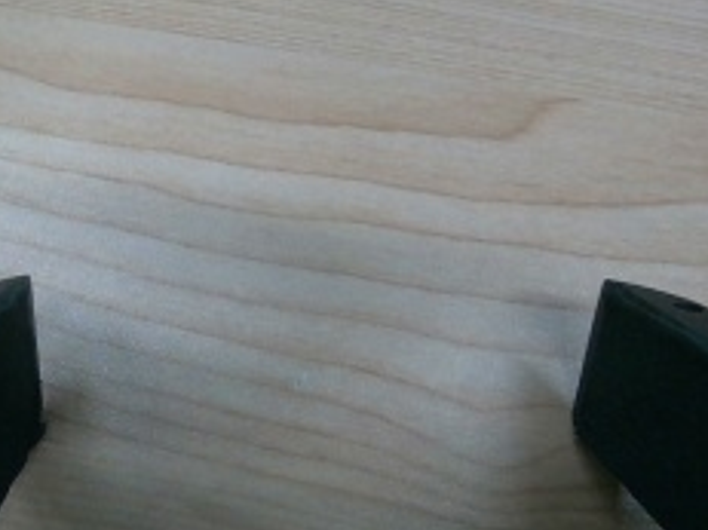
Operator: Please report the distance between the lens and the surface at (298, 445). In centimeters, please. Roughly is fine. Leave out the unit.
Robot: 10
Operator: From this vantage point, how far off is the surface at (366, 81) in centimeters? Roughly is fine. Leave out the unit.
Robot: 14
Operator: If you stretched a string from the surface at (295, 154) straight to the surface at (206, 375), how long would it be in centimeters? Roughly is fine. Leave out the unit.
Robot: 5
